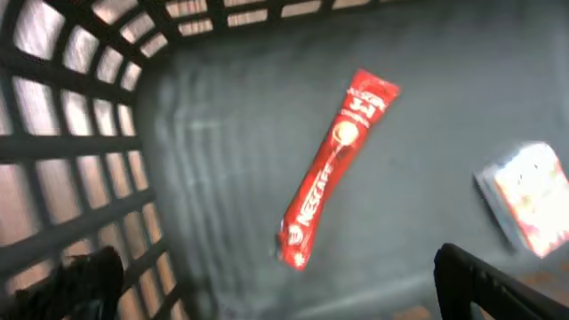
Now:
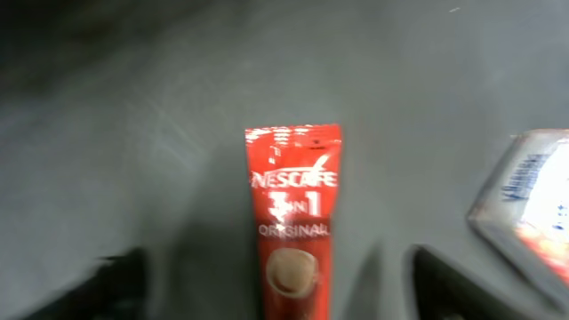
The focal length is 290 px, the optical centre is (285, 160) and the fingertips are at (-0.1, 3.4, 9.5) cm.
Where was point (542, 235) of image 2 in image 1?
[508, 184]
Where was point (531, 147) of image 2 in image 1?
[520, 149]
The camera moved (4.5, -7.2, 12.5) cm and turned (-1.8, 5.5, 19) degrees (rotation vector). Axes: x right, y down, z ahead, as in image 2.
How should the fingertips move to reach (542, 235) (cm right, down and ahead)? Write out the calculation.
Match in image 1: (508, 184)
Lens distortion: small
Without the rotation = (508, 184) rotated by (1.8, -5.5, -19) degrees = (462, 109)
Shift in y = 109 − 235 = -126 px
Pixels from centre = 109 − 160 = -51 px
Depth = (focal length × move down − pixels from centre × move ahead) / shift = (290 × (-7.2) − (-51) × 12.5) / (-126) = (-2088 − (-637.5)) / (-126) = -1450.5 / (-126) = 11.5 cm
Right of the camera ≈ 10.4 cm
Down from the camera ≈ 3.0 cm
From the fingertips = (right, down, depth) − fingertips = (10.4, 3.0, 11.5) − (-0.1, 3.4, 9.5) = (10.5, -0.4, 2.0) cm
Would the fingertips close on that exact spot? no
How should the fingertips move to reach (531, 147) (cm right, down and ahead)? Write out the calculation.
Match in image 1: (520, 149)
Lens distortion: small
Without the rotation = (520, 149) rotated by (1.8, -5.5, -19) degrees = (462, 74)
Shift in y = 74 − 147 = -73 px
Pixels from centre = 74 − 160 = -86 px
Depth = (focal length × move down − pixels from centre × move ahead) / shift = (290 × (-7.2) − (-86) × 12.5) / (-73) = (-2088 − (-1075)) / (-73) = -1013 / (-73) = 13.9 cm
Right of the camera ≈ 12.0 cm
Down from the camera ≈ -0.7 cm
From the fingertips = (right, down, depth) − fingertips = (12.0, -0.7, 13.9) − (-0.1, 3.4, 9.5) = (12.1, -4.1, 4.4) cm
Would the fingertips close on that exact spot? no
